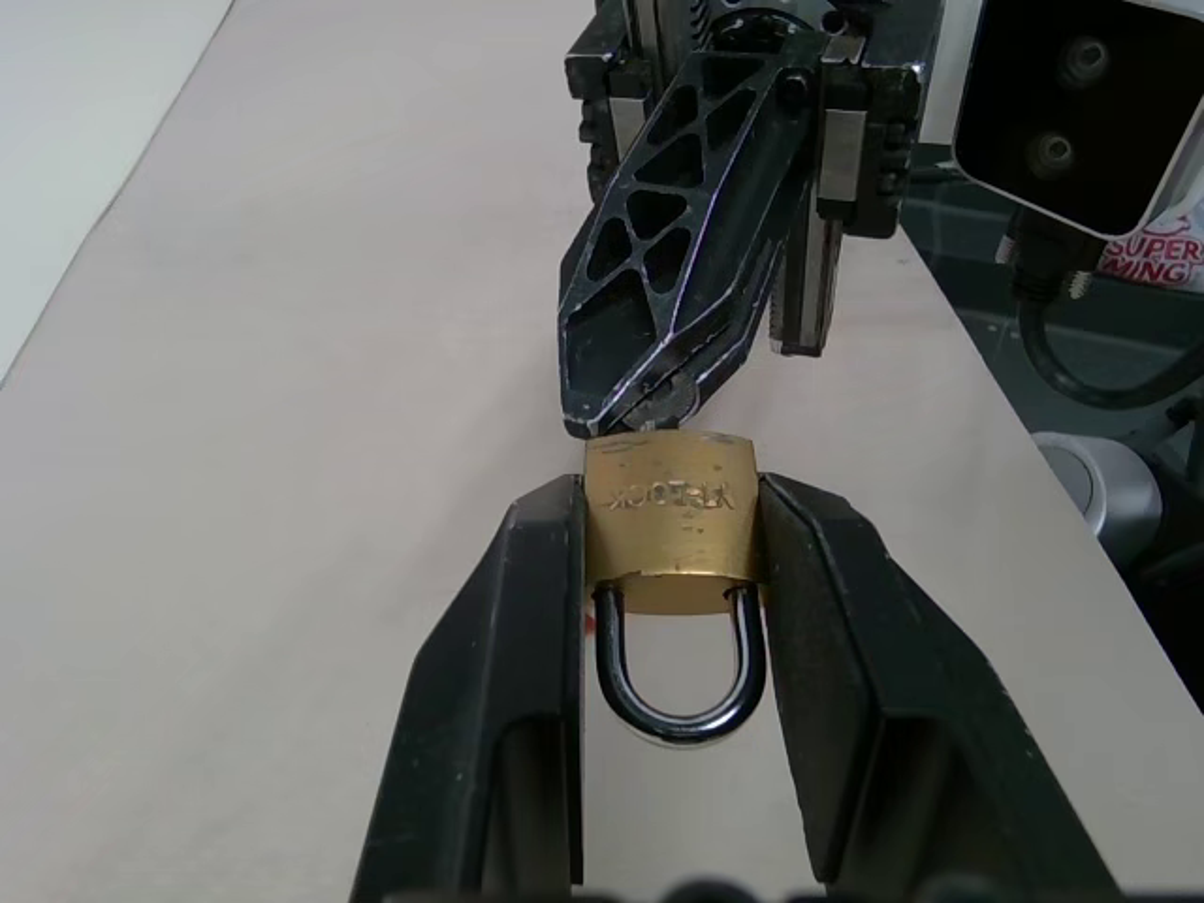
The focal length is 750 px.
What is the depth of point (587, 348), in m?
0.105
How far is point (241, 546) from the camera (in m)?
0.223
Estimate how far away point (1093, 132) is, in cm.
13.2
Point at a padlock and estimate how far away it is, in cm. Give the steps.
Position in the image: (670, 493)
Endpoints: (667, 431), (680, 744)
Size in pixels = √((680 − 667)² + (744 − 431)²) = 313 px
True size ≈ 3.7 cm
Depth = focal length × true size / size in pixels = 750 × 3.7 / 313 = 8.9 cm
